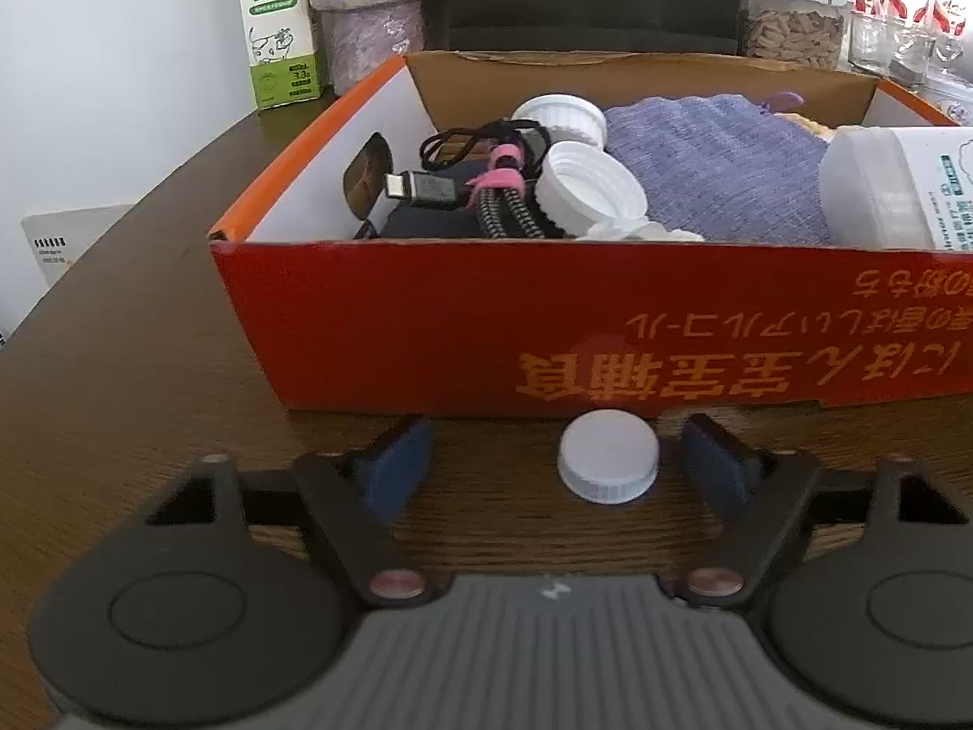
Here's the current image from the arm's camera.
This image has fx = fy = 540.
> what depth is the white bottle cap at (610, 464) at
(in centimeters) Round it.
15 cm
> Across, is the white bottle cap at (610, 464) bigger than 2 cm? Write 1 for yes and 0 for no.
1
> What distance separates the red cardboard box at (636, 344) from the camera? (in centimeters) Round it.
15 cm
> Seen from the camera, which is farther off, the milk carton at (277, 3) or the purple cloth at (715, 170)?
the milk carton
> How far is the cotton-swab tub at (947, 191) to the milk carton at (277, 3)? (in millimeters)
555 mm
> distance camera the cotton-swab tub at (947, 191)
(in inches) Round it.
6 in
